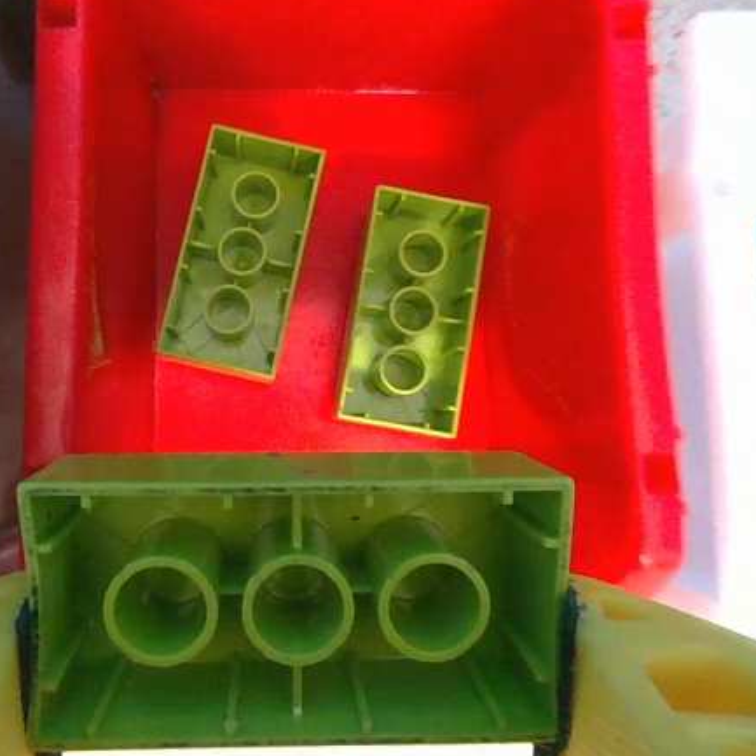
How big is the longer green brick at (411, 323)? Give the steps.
Physical size: about 6.2 cm
Edges: (396, 427), (430, 196)
Size in the image = sqrt((430 - 396)^2 + (427 - 196)^2) = 233 px
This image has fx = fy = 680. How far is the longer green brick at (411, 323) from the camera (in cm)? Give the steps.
Distance = focal length * physical size / size in the image = 680 * 6.2 / 233 = 18.1 cm
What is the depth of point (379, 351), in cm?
18.5
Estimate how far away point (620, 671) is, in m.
0.068
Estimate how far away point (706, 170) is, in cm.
13.2
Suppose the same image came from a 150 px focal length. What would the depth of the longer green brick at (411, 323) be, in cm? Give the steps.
Distance = focal length * physical size / size in the image = 150 * 6.2 / 233 = 4.0 cm
